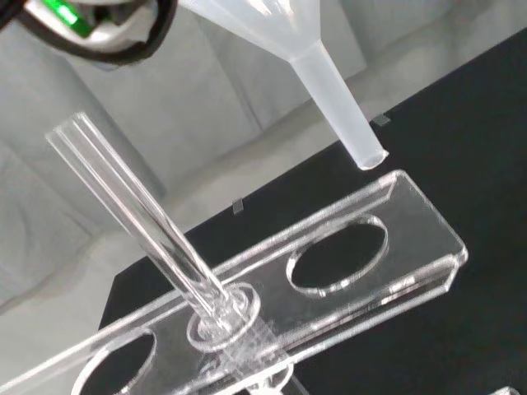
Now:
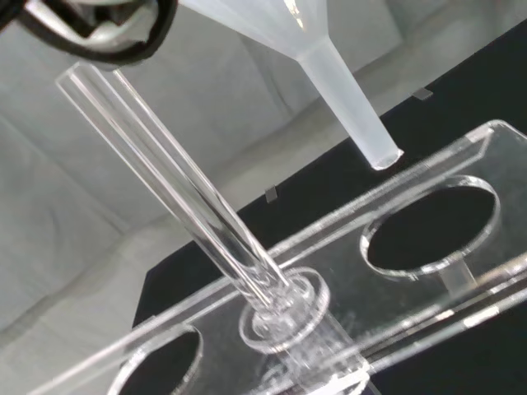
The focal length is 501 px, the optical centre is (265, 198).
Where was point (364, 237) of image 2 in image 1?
[291, 260]
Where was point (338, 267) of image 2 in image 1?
[268, 284]
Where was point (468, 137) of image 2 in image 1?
[379, 181]
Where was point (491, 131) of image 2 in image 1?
[395, 179]
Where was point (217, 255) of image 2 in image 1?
[169, 271]
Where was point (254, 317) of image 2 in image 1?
[199, 322]
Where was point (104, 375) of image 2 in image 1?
[72, 369]
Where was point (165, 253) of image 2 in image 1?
[133, 258]
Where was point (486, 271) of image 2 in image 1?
[369, 292]
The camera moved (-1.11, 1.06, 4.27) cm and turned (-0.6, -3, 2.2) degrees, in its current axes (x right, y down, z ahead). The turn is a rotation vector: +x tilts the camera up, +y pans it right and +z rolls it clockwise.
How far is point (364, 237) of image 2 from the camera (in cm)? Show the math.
Same point in image 1: (291, 260)
Lens distortion: small
Corrected for the turn = (291, 260) rotated by (0.6, 3, -2.2) degrees = (320, 253)
Disparity in x = 320 - 364 = -44 px
Pixels from centre = 320 - 265 = 55 px
Depth = (focal length * move right - pixels from centre * move ahead) / disparity = (501 * (-1.11) - 55 * 4.27) / (-44) = (-556.11 - 234.85) / (-44) = -790.96 / (-44) = 18.0 cm
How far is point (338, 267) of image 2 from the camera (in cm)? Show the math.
Same point in image 1: (268, 284)
Lens distortion: small
Corrected for the turn = (268, 284) rotated by (0.6, 3, -2.2) degrees = (297, 278)
Disparity in x = 297 - 338 = -41 px
Pixels from centre = 297 - 265 = 32 px
Depth = (focal length * move right - pixels from centre * move ahead) / disparity = (501 * (-1.11) - 32 * 4.27) / (-41) = (-556.11 - 136.64) / (-41) = -692.75 / (-41) = 16.9 cm
